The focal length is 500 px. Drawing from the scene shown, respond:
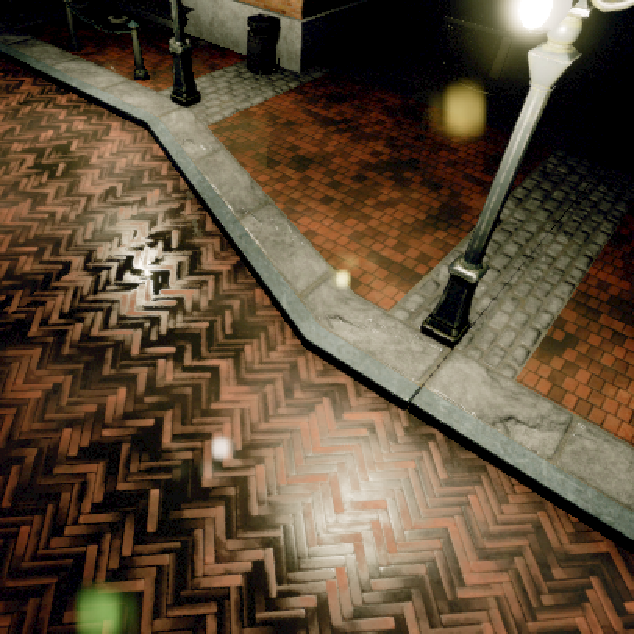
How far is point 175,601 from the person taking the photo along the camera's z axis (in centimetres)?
331

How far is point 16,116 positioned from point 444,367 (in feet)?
26.0

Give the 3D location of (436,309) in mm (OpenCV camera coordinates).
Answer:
(1166, -54, 5014)

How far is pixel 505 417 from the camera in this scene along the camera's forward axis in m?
4.54

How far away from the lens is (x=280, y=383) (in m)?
4.76

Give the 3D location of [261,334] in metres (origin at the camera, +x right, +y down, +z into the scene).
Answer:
(-0.59, 0.20, 5.19)

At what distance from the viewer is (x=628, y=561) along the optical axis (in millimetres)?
3852

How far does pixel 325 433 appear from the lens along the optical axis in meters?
4.41

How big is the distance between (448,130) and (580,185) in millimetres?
2285

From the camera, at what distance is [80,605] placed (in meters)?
3.23

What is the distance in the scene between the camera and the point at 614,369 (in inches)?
202

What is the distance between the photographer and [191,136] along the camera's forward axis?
25.7 feet

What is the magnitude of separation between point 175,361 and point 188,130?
4636 millimetres

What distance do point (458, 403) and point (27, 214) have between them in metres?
5.69

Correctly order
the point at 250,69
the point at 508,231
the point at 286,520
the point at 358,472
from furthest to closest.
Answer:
the point at 250,69 → the point at 508,231 → the point at 358,472 → the point at 286,520

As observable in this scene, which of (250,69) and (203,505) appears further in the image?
(250,69)

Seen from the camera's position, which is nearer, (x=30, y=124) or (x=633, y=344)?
(x=633, y=344)

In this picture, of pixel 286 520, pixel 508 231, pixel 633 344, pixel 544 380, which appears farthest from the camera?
pixel 508 231

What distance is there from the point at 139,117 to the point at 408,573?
25.1 feet

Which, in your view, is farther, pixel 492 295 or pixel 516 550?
pixel 492 295

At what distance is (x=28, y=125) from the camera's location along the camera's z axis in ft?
26.2

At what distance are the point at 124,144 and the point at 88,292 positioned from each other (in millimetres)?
3415

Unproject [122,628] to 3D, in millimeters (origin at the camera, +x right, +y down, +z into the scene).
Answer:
(-1310, 2099, 3157)
